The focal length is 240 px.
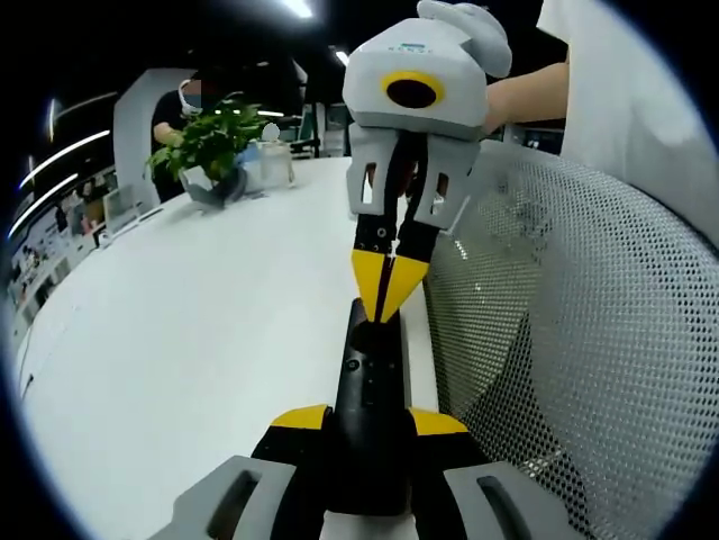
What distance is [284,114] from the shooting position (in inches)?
165.79

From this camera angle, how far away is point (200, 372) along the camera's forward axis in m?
0.14

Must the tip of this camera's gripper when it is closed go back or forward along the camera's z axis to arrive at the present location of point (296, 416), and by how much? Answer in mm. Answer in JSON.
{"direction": "back", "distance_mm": 37}

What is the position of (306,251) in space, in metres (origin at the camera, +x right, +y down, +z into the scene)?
(-0.083, -0.049, 0.284)

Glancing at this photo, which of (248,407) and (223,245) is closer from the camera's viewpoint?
(248,407)

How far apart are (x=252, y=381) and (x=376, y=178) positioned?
153 mm

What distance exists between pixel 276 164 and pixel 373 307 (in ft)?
1.91

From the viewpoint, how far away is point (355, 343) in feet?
0.47

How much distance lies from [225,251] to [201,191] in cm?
29.8

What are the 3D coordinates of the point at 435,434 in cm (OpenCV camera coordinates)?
(2.4, 5.4, 7.6)

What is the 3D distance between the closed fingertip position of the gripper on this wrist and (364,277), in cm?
6.2

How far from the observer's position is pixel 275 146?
50.7 cm

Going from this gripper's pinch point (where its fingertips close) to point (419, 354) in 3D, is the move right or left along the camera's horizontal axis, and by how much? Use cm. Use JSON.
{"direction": "right", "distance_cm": 3.5}

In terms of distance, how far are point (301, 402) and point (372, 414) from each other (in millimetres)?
50

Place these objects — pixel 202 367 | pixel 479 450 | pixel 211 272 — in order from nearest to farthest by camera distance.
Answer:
pixel 479 450 < pixel 202 367 < pixel 211 272

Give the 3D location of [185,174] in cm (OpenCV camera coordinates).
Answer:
(-53.1, -32.9, 45.8)

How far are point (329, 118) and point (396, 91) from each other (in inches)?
226.54

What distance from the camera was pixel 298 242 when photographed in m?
0.31

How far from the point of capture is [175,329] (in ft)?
0.55

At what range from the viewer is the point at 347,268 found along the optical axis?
9.93 inches

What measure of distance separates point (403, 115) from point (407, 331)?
14.8 centimetres

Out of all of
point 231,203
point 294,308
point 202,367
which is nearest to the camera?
point 202,367

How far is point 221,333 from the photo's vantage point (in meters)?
0.17

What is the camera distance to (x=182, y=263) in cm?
26.7

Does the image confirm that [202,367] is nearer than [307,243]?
Yes

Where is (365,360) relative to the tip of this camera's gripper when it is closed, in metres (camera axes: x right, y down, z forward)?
(-0.002, -0.010, 0.011)
